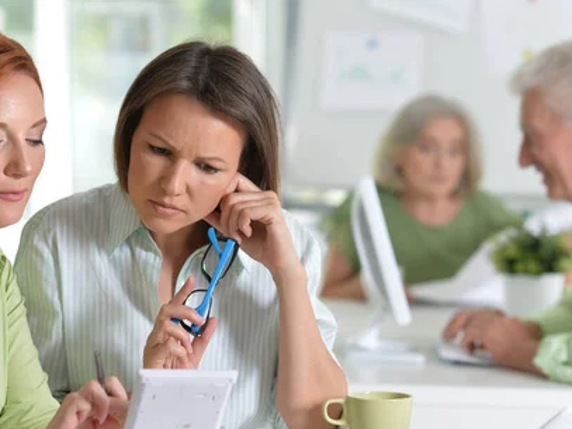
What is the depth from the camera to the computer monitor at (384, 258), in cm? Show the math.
Edge pixels: (362, 176), (416, 365)
True span across the view ~ 34.9 cm
Span in the image = sqrt((416 - 362)**2 + (365 - 176)**2) = 197 px
Focal length ~ 2060 px
Distance from the camera = focal length * true span / span in the image = 2060 * 34.9 / 197 = 364.9 cm
